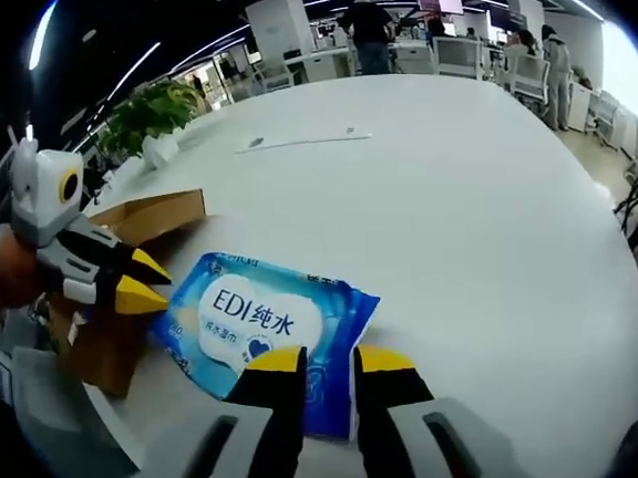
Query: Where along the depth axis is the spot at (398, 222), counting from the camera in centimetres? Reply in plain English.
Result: In this image, the depth of the spot at (398, 222) is roughly 23.0 cm.
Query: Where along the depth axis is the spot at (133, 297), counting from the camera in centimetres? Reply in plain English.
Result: In this image, the depth of the spot at (133, 297) is roughly 14.0 cm.
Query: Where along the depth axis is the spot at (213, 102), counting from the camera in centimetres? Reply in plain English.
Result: In this image, the depth of the spot at (213, 102) is roughly 458.1 cm.
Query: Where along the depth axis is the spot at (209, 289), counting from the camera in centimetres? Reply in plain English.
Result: In this image, the depth of the spot at (209, 289) is roughly 18.8 cm.
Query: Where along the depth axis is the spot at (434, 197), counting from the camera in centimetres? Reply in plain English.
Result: In this image, the depth of the spot at (434, 197) is roughly 24.0 cm.
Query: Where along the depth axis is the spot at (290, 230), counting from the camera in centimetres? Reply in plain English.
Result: In this image, the depth of the spot at (290, 230) is roughly 26.1 cm.
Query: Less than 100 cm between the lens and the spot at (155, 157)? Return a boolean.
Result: True
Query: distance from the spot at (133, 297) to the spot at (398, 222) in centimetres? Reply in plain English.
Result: As the crow flies, the spot at (133, 297) to the spot at (398, 222) is 25.6 cm.
